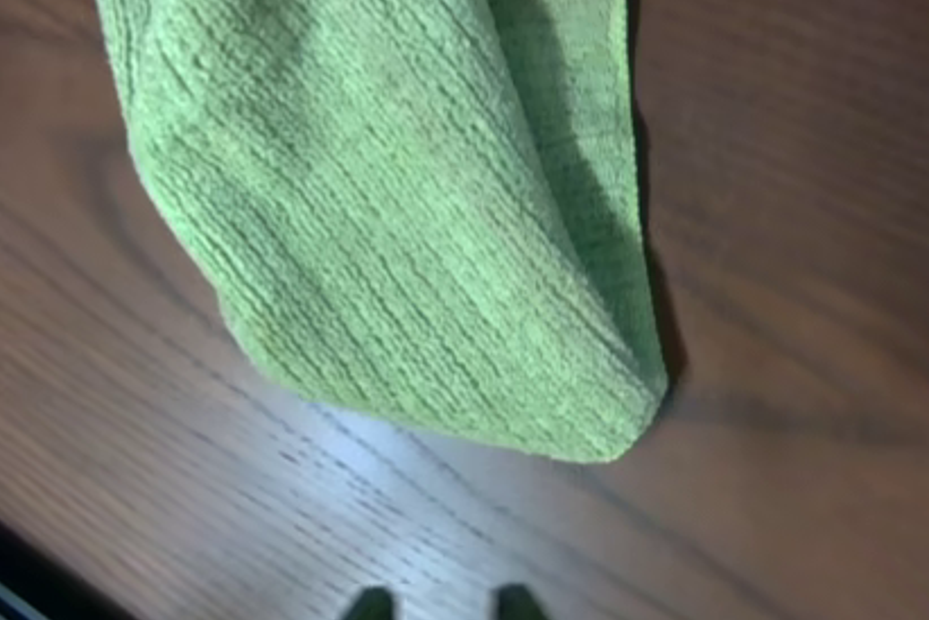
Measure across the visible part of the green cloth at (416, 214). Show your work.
Physical size ≈ 13.9 cm
Endpoints: (163, 214), (636, 214)
Size in pixels = 636 − 163 = 473 px
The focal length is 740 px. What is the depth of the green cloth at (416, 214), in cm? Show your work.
Depth = focal length × physical size / size in pixels = 740 × 13.9 / 473 = 21.7 cm
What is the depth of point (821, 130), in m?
0.195
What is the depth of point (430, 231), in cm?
20.6
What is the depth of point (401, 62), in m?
0.194
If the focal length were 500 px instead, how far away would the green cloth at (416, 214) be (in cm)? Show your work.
Depth = focal length × physical size / size in pixels = 500 × 13.9 / 473 = 14.7 cm
